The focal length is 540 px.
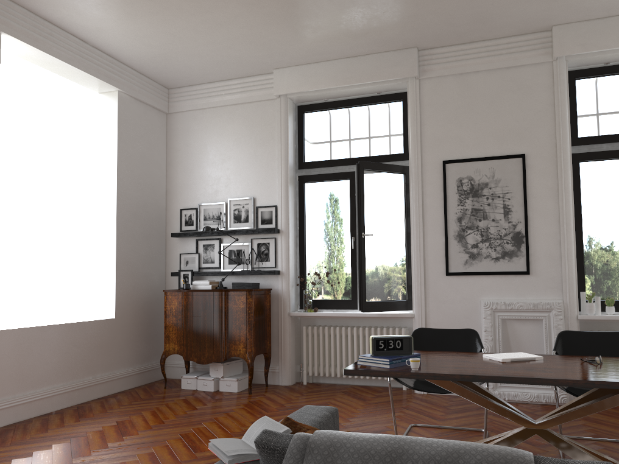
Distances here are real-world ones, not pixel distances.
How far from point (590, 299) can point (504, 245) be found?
102 cm

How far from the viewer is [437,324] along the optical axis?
6.13 metres

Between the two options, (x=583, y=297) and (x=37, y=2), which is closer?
(x=37, y=2)

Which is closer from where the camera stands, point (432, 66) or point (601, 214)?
point (601, 214)

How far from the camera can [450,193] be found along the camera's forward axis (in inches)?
243

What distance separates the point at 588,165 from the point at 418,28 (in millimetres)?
2411

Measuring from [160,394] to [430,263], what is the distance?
11.4 feet

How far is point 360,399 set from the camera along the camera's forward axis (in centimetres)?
586

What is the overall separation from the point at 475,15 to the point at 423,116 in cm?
122

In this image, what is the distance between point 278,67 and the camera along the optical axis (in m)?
6.90

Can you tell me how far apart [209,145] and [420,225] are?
304 cm

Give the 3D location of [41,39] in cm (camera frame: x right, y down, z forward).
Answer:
(-271, -195, 550)

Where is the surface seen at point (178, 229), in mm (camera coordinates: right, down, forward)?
(-1797, -37, 7394)

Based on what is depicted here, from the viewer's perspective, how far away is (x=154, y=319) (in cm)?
712

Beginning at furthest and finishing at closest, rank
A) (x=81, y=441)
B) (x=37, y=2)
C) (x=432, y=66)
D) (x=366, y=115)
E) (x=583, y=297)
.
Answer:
(x=366, y=115), (x=432, y=66), (x=583, y=297), (x=37, y=2), (x=81, y=441)

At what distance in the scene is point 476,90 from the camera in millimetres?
6193

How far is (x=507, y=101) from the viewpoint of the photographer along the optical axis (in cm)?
607

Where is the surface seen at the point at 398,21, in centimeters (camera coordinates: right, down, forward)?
(93, -220, 569)

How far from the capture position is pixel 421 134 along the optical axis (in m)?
6.36

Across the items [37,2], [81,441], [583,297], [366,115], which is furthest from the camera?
[366,115]

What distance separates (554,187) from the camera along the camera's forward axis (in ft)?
19.1

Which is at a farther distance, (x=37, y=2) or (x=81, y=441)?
(x=37, y=2)

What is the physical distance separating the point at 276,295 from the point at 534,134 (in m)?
3.54
